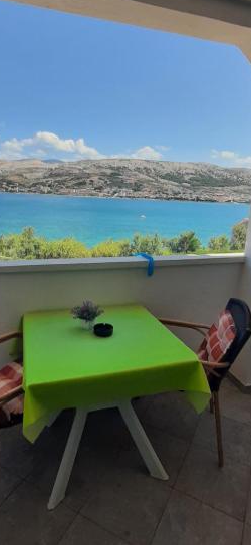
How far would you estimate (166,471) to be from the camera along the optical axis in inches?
64.0

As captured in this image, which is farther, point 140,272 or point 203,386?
point 140,272

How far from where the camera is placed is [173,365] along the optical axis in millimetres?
1400

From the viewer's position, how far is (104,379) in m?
1.29

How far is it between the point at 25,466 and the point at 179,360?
1.00 meters

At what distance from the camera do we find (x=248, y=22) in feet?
6.07

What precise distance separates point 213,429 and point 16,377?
1248 millimetres

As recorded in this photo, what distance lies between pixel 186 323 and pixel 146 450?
2.56ft

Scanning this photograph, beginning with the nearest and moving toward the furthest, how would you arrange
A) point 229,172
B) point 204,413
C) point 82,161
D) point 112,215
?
point 204,413 < point 229,172 < point 82,161 < point 112,215

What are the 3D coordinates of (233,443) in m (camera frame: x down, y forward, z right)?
(1.01, 1.85, 0.64)

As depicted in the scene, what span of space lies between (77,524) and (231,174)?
21.3 feet

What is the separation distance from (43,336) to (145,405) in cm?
96

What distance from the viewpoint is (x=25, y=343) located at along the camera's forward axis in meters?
1.53

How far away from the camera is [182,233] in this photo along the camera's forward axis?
19.4 ft

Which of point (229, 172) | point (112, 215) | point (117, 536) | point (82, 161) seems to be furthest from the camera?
point (112, 215)

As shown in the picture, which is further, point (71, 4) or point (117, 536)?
point (71, 4)

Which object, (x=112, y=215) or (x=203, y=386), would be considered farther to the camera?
(x=112, y=215)

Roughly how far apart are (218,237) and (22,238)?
4779 millimetres

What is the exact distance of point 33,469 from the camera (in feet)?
5.19

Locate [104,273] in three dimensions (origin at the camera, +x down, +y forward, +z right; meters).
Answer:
(0.01, 2.07, -0.14)

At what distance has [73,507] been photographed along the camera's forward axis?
1401mm

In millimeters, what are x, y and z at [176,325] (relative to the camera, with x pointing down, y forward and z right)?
(349, 2049, 331)

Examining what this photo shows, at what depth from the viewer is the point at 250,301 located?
7.82 feet
